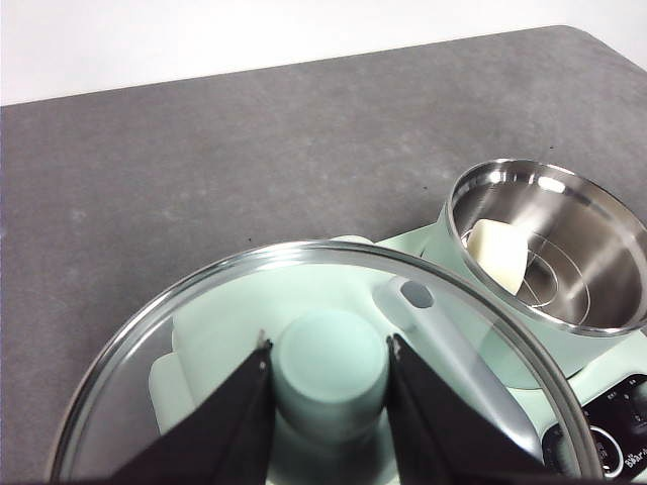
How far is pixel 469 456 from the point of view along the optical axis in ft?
0.232

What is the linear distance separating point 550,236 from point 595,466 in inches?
11.36

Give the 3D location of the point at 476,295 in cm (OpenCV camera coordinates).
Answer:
(5.8, 2.1, 18.2)

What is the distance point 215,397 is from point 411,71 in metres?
0.709

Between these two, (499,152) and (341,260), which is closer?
(341,260)

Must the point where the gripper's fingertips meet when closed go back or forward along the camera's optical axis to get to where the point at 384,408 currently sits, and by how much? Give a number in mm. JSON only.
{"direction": "back", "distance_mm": 18}

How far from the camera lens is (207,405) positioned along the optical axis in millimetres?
87

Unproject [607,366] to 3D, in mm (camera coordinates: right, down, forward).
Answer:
(217, 97, 363)

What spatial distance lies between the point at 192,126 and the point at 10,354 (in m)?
0.312

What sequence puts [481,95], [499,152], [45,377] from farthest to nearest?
1. [481,95]
2. [499,152]
3. [45,377]

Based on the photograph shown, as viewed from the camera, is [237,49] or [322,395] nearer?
[322,395]

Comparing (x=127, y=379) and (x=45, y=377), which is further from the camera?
(x=45, y=377)

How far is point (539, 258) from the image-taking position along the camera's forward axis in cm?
39.9

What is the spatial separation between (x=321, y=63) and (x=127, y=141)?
0.317 m

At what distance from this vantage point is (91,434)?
14.2cm

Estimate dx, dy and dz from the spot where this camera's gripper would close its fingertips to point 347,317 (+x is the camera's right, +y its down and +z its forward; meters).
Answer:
(0.003, -0.011, -0.008)

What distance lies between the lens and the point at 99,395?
0.481 feet

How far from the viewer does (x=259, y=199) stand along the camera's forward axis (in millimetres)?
494

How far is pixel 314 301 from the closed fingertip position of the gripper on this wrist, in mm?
72

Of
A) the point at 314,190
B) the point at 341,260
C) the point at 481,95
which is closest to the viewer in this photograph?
the point at 341,260

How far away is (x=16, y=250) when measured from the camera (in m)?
0.409

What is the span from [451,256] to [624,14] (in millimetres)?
1003

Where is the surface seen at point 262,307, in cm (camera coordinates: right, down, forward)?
(-2.8, 2.6, 18.5)

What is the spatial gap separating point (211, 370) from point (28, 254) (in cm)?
32.4

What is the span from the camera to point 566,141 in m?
0.657

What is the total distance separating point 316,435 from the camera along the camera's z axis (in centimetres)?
10.6

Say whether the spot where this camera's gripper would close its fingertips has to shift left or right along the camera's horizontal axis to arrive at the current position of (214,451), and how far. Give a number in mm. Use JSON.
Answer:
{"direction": "left", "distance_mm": 19}
